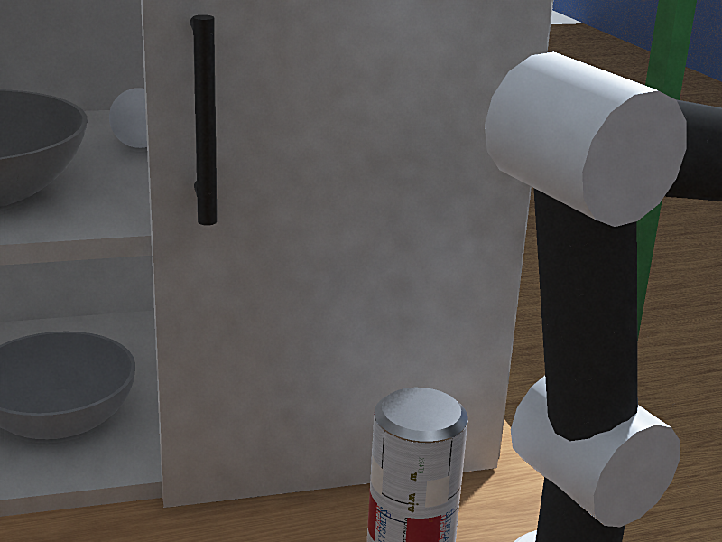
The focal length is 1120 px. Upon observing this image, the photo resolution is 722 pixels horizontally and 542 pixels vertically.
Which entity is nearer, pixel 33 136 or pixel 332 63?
pixel 332 63

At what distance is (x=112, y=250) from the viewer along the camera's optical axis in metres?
0.67

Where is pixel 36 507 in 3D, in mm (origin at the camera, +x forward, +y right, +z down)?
(740, -215, 156)

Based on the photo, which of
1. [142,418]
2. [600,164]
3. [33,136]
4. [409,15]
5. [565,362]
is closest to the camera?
[600,164]

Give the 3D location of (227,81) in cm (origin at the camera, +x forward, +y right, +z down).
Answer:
(63.1, -7.5, -10.7)

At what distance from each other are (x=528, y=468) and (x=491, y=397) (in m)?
0.07

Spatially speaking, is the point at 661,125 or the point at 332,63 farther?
the point at 332,63

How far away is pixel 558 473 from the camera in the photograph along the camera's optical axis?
60.7cm

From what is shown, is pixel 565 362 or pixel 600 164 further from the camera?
pixel 565 362

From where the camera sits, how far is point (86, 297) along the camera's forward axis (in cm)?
95.3

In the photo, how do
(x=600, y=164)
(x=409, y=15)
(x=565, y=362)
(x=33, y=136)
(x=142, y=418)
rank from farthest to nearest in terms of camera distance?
1. (x=142, y=418)
2. (x=33, y=136)
3. (x=409, y=15)
4. (x=565, y=362)
5. (x=600, y=164)

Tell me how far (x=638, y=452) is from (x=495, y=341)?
0.592 feet

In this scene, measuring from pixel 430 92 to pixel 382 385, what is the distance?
0.664 ft

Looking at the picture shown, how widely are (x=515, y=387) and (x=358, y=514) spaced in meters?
1.84

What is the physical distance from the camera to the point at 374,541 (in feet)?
2.14

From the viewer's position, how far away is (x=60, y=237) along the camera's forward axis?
0.67 m

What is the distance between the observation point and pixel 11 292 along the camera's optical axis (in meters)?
0.93

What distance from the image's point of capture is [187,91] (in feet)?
2.06

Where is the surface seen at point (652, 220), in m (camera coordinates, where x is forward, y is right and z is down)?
(2.226, 0.580, -0.100)

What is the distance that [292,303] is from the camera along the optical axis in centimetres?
70.3

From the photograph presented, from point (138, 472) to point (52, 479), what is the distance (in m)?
0.06

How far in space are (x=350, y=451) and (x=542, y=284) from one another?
25.4 cm

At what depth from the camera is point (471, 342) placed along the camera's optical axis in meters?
0.75
